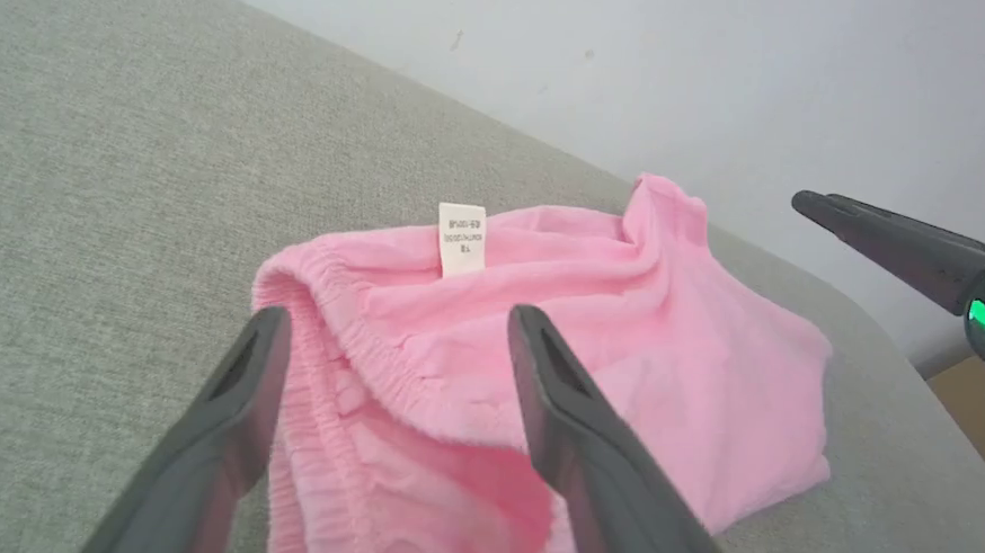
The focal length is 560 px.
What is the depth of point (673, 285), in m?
0.295
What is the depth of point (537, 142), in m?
0.411
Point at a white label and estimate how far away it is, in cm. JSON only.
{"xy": [460, 219], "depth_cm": 20.0}
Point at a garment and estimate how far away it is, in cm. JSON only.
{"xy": [419, 540], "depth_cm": 14.6}
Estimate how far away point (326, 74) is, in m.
0.324
